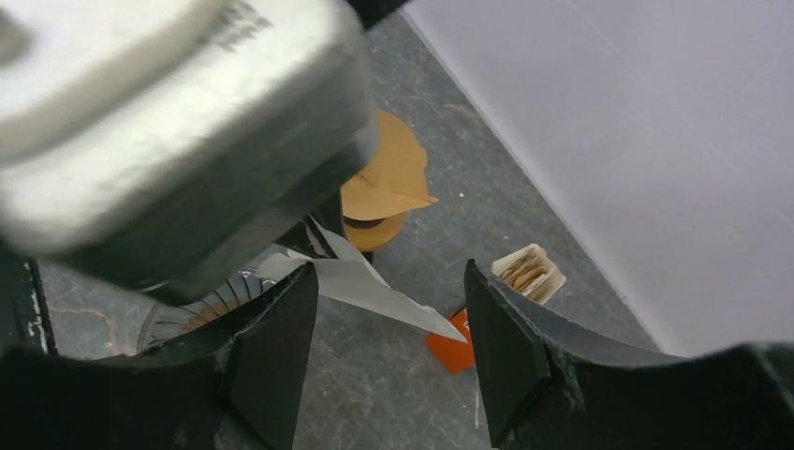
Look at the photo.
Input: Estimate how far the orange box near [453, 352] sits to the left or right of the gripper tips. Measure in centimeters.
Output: Looks like 7.0 centimeters right.
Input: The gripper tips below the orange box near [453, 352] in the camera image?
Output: No.
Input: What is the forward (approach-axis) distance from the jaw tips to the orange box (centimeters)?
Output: 10.3 centimeters along the approach axis.
